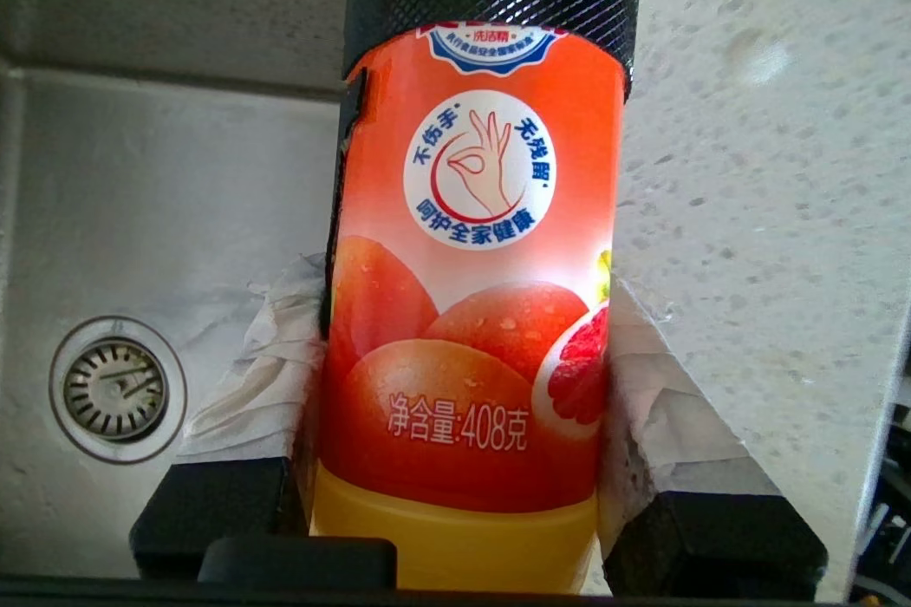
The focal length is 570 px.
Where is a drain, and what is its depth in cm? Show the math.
Location: (117, 393)
Edge pixels: (75, 361), (158, 419)
Apparent size = √((158 − 75)² + (419 − 361)²) = 101 px
True size ≈ 7.8 cm
Depth = focal length × true size ÷ apparent size = 570 × 7.8 ÷ 101 = 44.0 cm
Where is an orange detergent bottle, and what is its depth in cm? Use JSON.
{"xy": [467, 375], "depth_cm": 9.4}
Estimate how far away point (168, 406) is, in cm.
42.9
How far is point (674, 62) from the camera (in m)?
0.184
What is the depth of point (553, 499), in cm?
9.7
